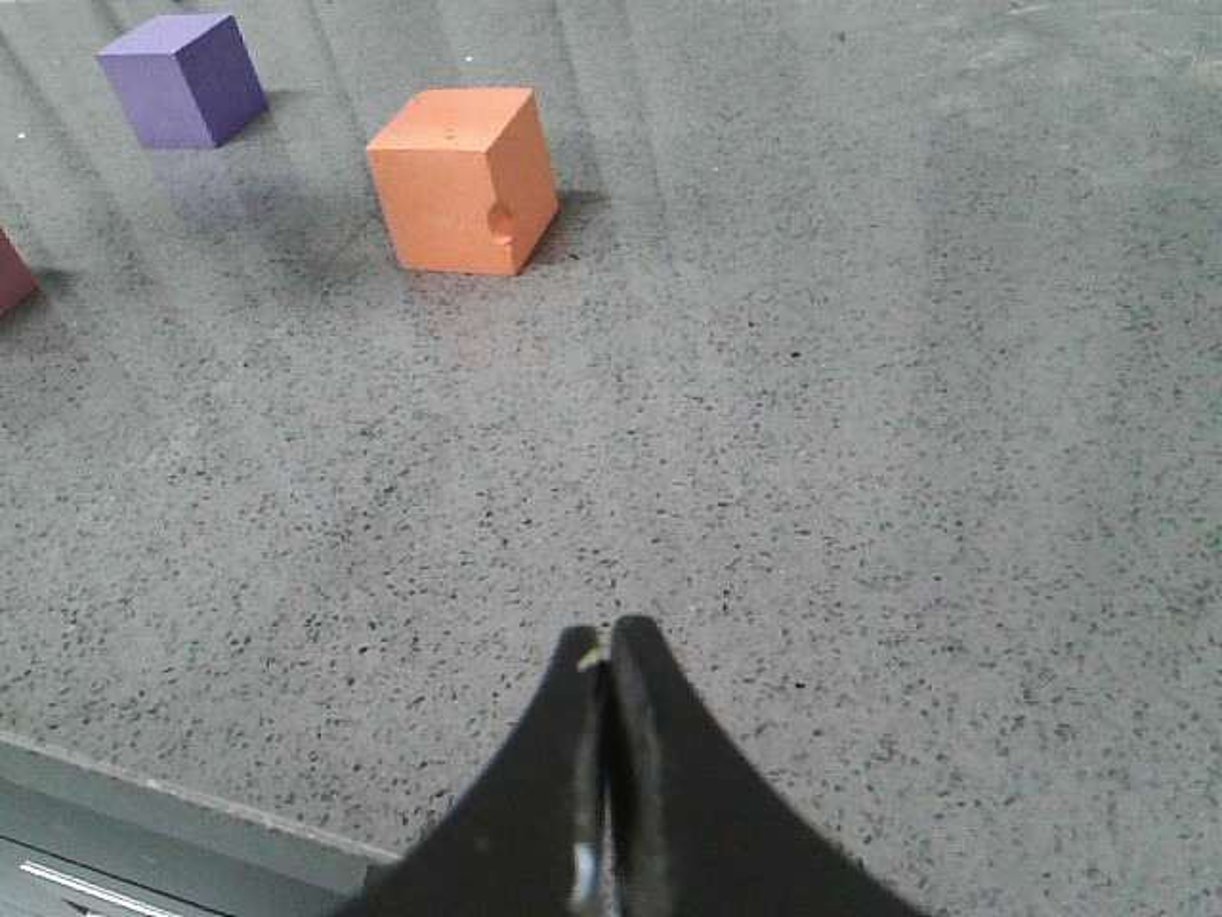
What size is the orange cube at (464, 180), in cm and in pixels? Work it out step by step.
Physical size ≈ 8.7 cm
Edges: (442, 90), (487, 272)
Apparent size = √((487 - 442)² + (272 - 90)²) = 187 px
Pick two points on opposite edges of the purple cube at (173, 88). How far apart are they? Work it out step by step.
Physical size ≈ 8.4 cm
Edges: (126, 112), (245, 52)
Apparent size = √((245 - 126)² + (112 - 52)²) = 133 px
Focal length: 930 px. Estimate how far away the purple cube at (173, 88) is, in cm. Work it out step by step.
Depth = focal length × physical size / apparent size = 930 × 8.4 / 133 = 58.7 cm
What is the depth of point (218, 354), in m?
0.41
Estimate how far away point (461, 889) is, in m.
0.06
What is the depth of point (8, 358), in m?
0.44
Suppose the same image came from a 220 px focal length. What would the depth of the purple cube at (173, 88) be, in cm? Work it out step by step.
Depth = focal length × physical size / apparent size = 220 × 8.4 / 133 = 13.9 cm
